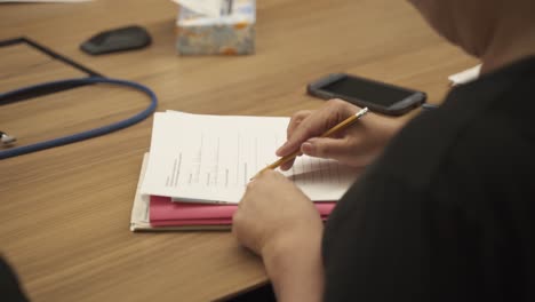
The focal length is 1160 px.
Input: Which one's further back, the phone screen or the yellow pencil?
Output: the phone screen
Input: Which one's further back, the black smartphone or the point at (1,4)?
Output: the point at (1,4)
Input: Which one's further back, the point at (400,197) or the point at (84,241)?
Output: the point at (84,241)
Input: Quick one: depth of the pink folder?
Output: 1.19 m
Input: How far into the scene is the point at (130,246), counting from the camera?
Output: 1.17 m
